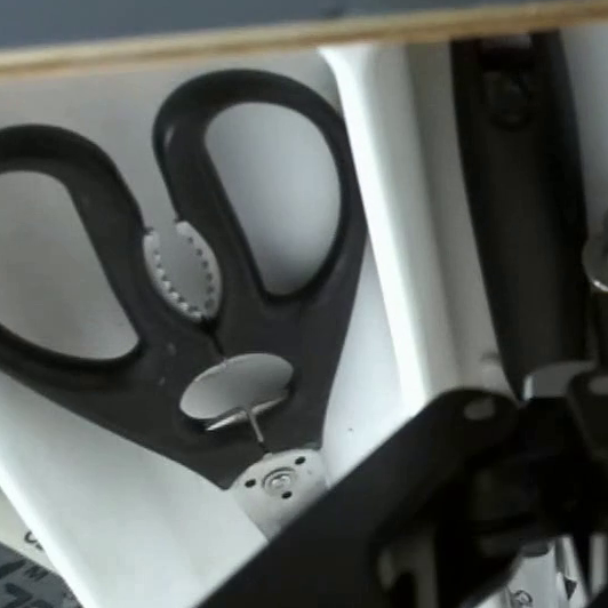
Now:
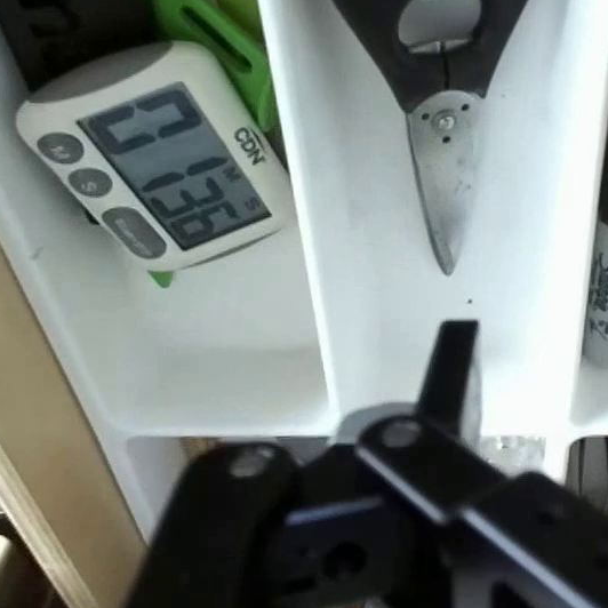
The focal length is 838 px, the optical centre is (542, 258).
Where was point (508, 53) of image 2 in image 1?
[337, 393]
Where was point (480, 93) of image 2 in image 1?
[312, 445]
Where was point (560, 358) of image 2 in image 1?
out of view
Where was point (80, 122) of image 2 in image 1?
out of view
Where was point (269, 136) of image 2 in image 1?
hidden
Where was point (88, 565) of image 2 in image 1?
out of view
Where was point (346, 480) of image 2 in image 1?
on the gripper
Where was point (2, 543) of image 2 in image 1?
out of view
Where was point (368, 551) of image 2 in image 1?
on the gripper
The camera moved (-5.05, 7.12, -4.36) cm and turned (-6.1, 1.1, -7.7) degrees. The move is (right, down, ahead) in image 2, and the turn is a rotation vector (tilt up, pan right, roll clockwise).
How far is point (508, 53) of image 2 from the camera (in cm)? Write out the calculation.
Match in image 1: (337, 393)
Lens distortion: small
With the camera's turn undone = (337, 393) rotated by (6.1, -1.1, 7.7) degrees = (312, 274)
Parallax in y = 274 - 53 = 221 px
Pixels from centre = 274 - 258 = 16 px
Depth = (focal length * move down - pixels from centre * move ahead) / parallax = (838 * 7.12 - 16 * (-4.36)) / 221 = (5966.56 - (-69.76)) / 221 = 6036.32 / 221 = 27.3 cm
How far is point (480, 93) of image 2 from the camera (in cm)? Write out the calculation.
Match in image 1: (312, 445)
Lens distortion: small
With the camera's turn undone = (312, 445) rotated by (6.1, -1.1, 7.7) degrees = (282, 321)
Parallax in y = 321 - 93 = 228 px
Pixels from centre = 321 - 258 = 63 px
Depth = (focal length * move down - pixels from centre * move ahead) / parallax = (838 * 7.12 - 63 * (-4.36)) / 228 = (5966.56 - (-274.68)) / 228 = 6241.24 / 228 = 27.4 cm
